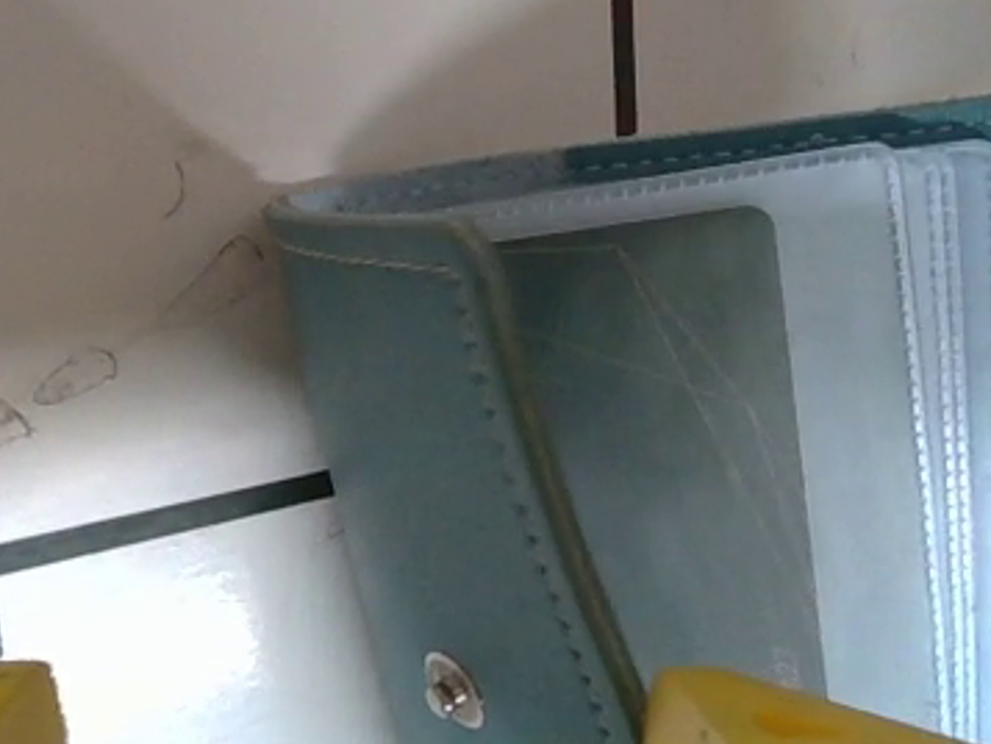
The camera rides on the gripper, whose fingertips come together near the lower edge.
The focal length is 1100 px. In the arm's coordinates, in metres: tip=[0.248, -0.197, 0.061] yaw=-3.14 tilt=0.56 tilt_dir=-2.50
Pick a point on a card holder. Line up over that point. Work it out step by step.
Card holder: pixel (481, 564)
Going straight down, the gripper lands at: (163, 531)
Error right in the image ≈ 0.016 m
Error up in the image ≈ 0.009 m (measured in the arm's xy plane; from this camera angle, the point appears below the landing spot)
Image right, in the arm's axes = (cos(yaw), sin(yaw)) = (cos(-3.14), sin(-3.14)) = (-1.000, -0.002)
Image up, in the arm's axes = (-sin(yaw), cos(yaw)) = (0.002, -1.000)
Move = error right * image right + error up * image up = 0.016 * (-1.000, -0.002) + 0.009 * (0.002, -1.000) = (-0.016, -0.009) m
New position = tip + move = (0.248, -0.197) + (-0.016, -0.009) = (0.232, -0.206) m
Length of the move = sqrt((-0.016)^2 + (-0.009)^2) = 0.018 m
Lined up before moving (within 0.02 m)? 0.018 < 0.02, so yes
